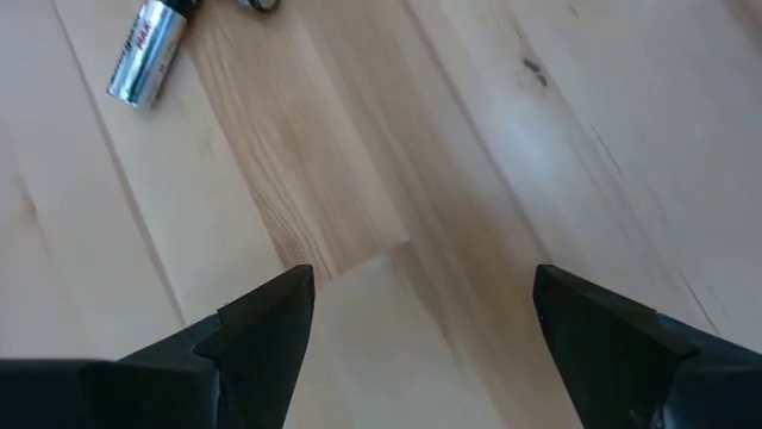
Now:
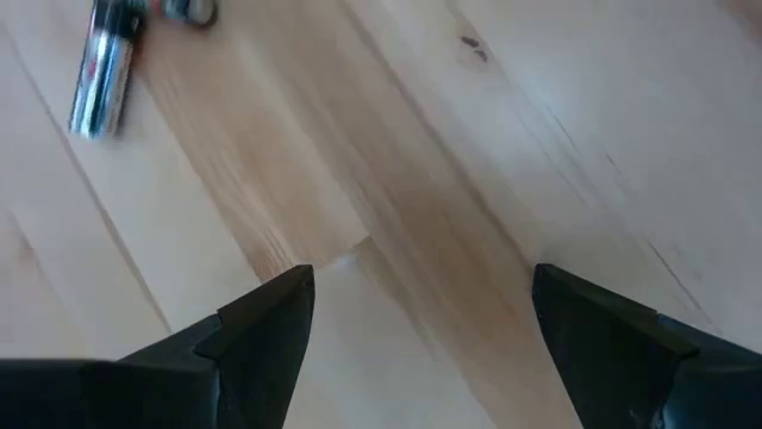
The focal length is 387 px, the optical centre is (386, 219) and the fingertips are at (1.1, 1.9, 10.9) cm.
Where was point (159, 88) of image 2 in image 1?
[206, 64]
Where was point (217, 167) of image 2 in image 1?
[257, 152]
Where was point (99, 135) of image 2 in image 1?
[136, 103]
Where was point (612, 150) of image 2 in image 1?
[654, 179]
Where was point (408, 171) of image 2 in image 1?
[456, 182]
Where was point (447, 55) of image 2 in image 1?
[507, 75]
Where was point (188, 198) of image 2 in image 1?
[221, 180]
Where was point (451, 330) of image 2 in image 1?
[480, 341]
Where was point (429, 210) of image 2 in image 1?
[471, 220]
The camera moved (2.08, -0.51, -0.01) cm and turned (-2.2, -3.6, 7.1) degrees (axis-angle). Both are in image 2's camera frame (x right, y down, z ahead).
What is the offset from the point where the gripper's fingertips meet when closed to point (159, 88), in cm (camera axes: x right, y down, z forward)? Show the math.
In image 1: (206, 64)
Lens distortion: small
Without the rotation = (206, 64) rotated by (2.2, 3.6, -7.1) degrees = (214, 73)
Shift in x = 214 - 159 = 55 px
Pixels from centre = 214 - 386 = -172 px
Depth = (focal length * move right - pixels from centre * move ahead) / shift = (387 * 2.08 - (-172) * (-0.01)) / 55 = (804.96 - 1.72) / 55 = 803.24 / 55 = 14.6 cm
Right of the camera = (x - centre x) * depth / focal length = (159 - 386) * 14.6 / 387 = -8.6 cm
Down from the camera = (y - centre y) * depth / focal length = (88 - 219) * 14.6 / 387 = -4.9 cm
From the fingertips = (right, down, depth) - fingertips = (-8.6, -4.9, 14.6) - (1.1, 1.9, 10.9) = (-9.7, -6.8, 3.7) cm
Between the fingers? no
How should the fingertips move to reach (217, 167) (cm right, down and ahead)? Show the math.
In image 1: (257, 152)
Lens distortion: small
Without the rotation = (257, 152) rotated by (2.2, 3.6, -7.1) degrees = (275, 153)
Shift in x = 275 - 217 = 58 px
Pixels from centre = 275 - 386 = -111 px
Depth = (focal length * move right - pixels from centre * move ahead) / shift = (387 * 2.08 - (-111) * (-0.01)) / 58 = (804.96 - 1.11) / 58 = 803.85 / 58 = 13.9 cm
Right of the camera = (x - centre x) * depth / focal length = (217 - 386) * 13.9 / 387 = -6.1 cm
Down from the camera = (y - centre y) * depth / focal length = (167 - 219) * 13.9 / 387 = -1.9 cm
From the fingertips = (right, down, depth) - fingertips = (-6.1, -1.9, 13.9) - (1.1, 1.9, 10.9) = (-7.2, -3.8, 3.0) cm
Between the fingers? no
